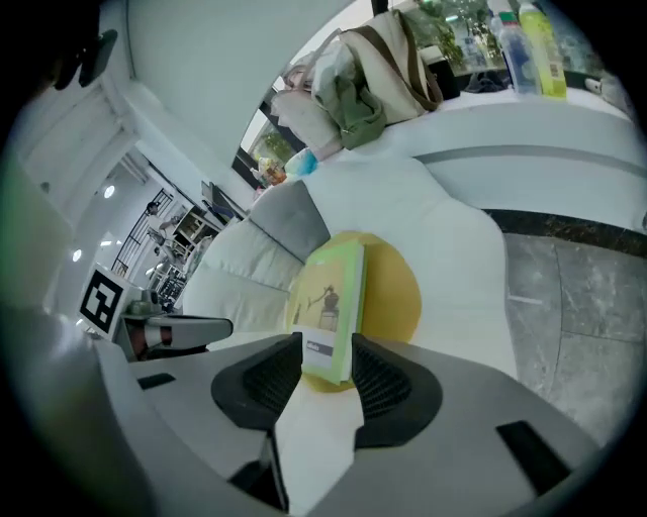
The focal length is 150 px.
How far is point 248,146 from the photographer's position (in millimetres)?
1239

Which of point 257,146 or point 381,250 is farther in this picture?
point 257,146

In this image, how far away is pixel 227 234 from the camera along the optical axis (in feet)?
1.677

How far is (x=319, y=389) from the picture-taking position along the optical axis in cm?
22.6

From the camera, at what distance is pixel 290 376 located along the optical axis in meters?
0.091

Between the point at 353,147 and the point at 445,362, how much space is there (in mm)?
479

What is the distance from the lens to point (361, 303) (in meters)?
0.230

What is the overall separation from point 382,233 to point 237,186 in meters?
1.616

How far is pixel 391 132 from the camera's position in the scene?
11.84 inches

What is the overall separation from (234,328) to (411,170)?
617 millimetres

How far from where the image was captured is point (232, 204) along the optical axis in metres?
1.274

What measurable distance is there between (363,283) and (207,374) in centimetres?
22.8

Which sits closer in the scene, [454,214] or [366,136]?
[454,214]

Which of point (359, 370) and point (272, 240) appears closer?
point (359, 370)

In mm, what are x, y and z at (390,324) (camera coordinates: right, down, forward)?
(101, 104, 213)

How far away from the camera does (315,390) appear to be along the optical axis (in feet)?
0.762

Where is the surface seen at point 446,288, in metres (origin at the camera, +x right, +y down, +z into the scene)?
(0.184, 0.047, 0.193)
